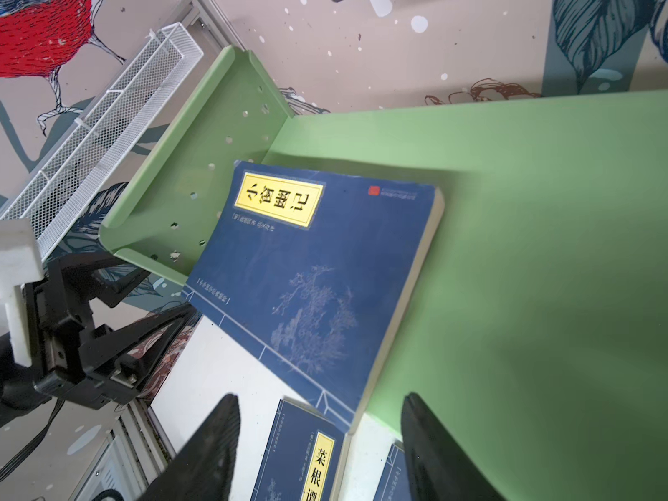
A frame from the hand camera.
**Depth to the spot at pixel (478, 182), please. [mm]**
169 millimeters

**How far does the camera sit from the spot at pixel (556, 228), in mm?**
140 millimeters

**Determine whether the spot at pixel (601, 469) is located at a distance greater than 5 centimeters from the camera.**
yes

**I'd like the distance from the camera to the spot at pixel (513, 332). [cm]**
13.0 centimeters

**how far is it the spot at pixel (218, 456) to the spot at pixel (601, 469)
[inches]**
5.0 inches

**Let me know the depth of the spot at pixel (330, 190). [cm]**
19.7 centimeters

